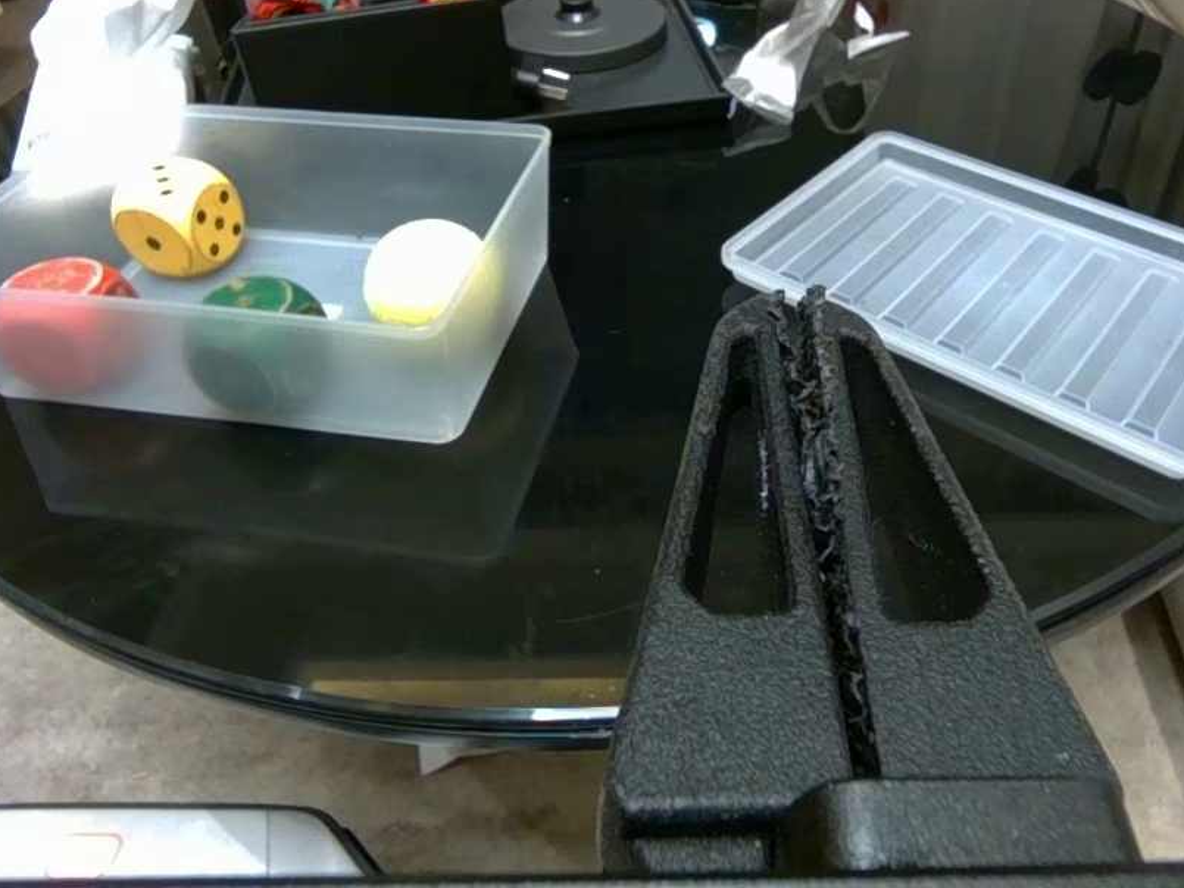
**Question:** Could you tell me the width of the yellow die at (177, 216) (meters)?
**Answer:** 0.064 m

